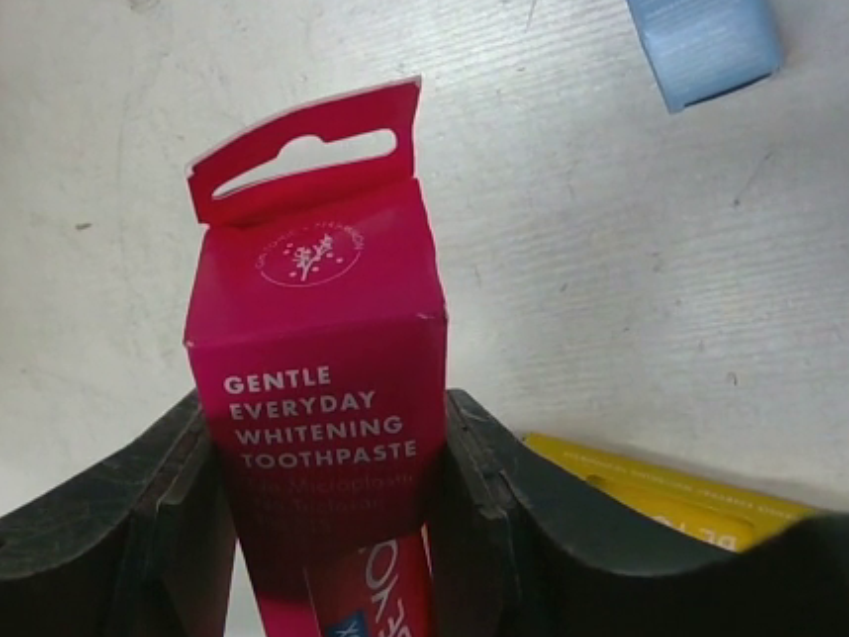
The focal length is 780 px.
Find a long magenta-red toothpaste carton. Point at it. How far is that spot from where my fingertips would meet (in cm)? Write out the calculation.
Where the fingertips would meet: at (320, 386), depth: about 14.9 cm
Long magenta-red toothpaste carton: at (315, 321), depth: about 10.0 cm
Ahead = object depth - fingertip depth = 10.0 - 14.9 = -4.9 cm
Right of the fingertips: about 0.0 cm
Down from the fingertips: about -1.4 cm
Straight-line distance = sqrt(ahead^2 + right^2 + down^2) = sqrt((-4.9)^2 + 0.0^2 + (-1.4)^2) = 5.1 cm
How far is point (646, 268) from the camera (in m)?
0.295
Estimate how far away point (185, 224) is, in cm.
39.5
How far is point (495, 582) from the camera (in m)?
0.079
